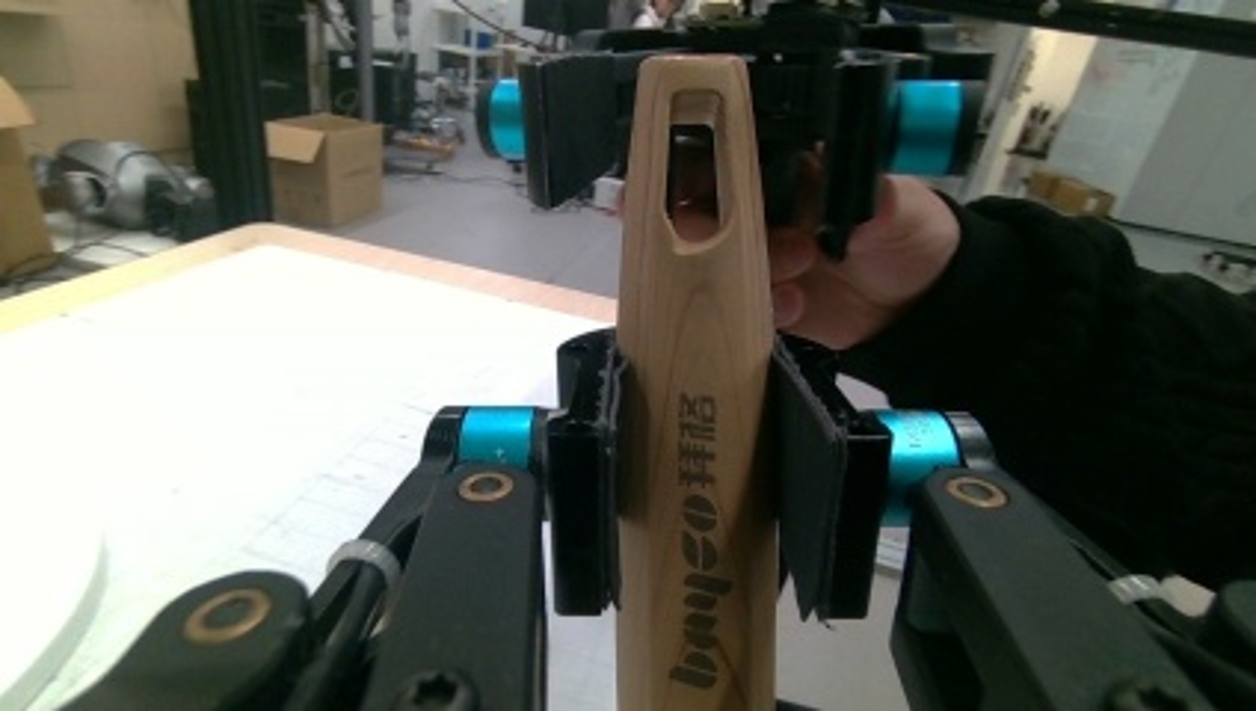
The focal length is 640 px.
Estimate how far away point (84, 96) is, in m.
2.253
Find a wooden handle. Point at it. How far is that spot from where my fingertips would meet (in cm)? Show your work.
Where the fingertips would meet: at (687, 390), depth: about 11.2 cm
Wooden handle: at (694, 635), depth: about 8.3 cm
Forward = object depth - fingertip depth = 8.3 - 11.2 = -2.9 cm
Right of the fingertips: about -0.2 cm
Down from the fingertips: about 3.0 cm
Total distance = sqrt(forward^2 + right^2 + down^2) = sqrt((-2.9)^2 + (-0.2)^2 + 3.0^2) = 4.2 cm
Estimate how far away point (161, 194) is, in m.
2.011
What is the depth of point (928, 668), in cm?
7.3
